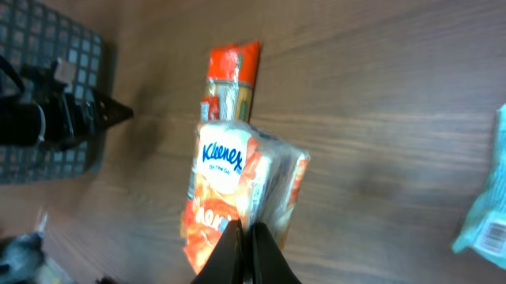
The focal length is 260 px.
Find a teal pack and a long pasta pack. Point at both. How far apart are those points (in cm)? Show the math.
Teal pack: at (482, 237), depth ≈ 20.7 cm
Long pasta pack: at (225, 105), depth ≈ 35.9 cm
Offset in the image plane ≈ 25.8 cm
Depth offset = 35.9 - 20.7 = 15.2 cm
Distance = √(offset in the image plane² + depth offset²) = √(25.8² + 15.2²) = 29.9 cm
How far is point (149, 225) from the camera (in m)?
0.486
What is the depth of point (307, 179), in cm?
31.1
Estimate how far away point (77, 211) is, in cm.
67.4
